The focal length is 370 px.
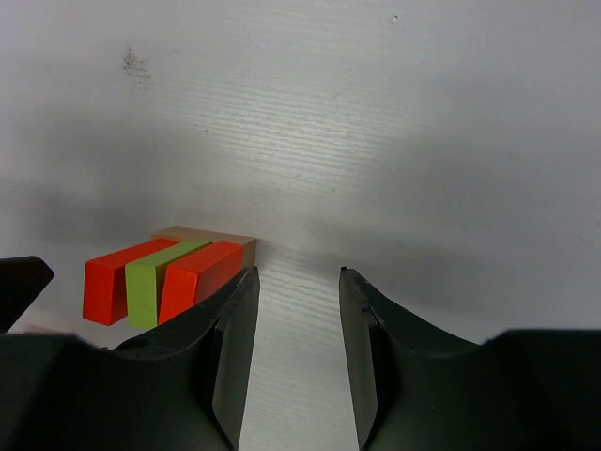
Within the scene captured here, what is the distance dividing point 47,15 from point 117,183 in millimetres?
104

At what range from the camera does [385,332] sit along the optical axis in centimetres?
8.0

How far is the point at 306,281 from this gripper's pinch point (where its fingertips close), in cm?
5.4

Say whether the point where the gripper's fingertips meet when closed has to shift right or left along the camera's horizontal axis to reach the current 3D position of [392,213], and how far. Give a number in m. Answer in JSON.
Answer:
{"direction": "right", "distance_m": 0.048}

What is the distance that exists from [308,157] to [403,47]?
6.9 cm

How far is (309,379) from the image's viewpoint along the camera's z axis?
210mm

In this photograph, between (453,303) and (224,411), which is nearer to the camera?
(224,411)

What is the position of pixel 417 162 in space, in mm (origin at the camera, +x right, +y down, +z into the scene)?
(59, -30, 181)

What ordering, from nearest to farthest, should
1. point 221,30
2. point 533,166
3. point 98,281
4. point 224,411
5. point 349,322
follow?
point 224,411
point 349,322
point 98,281
point 533,166
point 221,30

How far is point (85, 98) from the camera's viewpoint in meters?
0.214

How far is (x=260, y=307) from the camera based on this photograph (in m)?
0.210

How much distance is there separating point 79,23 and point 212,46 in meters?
0.083

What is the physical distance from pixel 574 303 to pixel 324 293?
121 millimetres

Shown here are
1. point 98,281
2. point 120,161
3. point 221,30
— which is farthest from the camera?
point 120,161

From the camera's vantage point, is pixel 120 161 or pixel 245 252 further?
pixel 120 161

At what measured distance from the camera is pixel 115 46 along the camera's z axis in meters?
0.205

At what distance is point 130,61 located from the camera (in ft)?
0.671

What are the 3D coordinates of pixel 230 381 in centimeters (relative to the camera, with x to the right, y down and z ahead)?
(-1.7, 4.0, 9.3)

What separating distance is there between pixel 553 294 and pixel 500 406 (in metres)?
0.178

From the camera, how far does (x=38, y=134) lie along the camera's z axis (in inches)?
8.83

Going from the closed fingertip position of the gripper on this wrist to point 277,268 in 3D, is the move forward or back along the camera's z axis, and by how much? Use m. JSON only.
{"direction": "forward", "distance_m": 0.055}

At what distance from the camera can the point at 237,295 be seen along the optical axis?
109 mm

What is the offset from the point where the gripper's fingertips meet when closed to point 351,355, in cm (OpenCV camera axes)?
(1.6, 1.9, -3.9)

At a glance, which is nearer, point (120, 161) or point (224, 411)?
point (224, 411)

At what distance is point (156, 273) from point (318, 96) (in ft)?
0.377

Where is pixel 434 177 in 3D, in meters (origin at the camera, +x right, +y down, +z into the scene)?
(0.067, -0.023, 0.180)

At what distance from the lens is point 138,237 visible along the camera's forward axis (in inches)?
8.65
